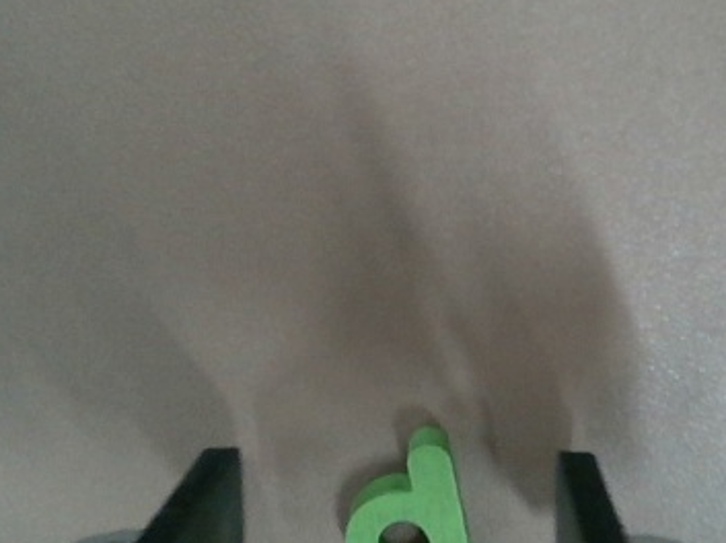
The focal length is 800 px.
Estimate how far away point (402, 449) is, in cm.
15.7
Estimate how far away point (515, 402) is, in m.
0.155
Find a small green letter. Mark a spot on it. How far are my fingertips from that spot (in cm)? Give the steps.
Where the fingertips would meet: pixel (396, 518), depth ≈ 16.4 cm
Small green letter: pixel (420, 496), depth ≈ 15.1 cm
Forward = object depth - fingertip depth = 15.1 - 16.4 = -1.3 cm
Right of the fingertips ≈ 0.5 cm
Down from the fingertips ≈ -0.9 cm
Distance = √(forward² + right² + down²) = √((-1.3)² + 0.5² + (-0.9)²) = 1.7 cm
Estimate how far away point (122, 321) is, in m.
0.154
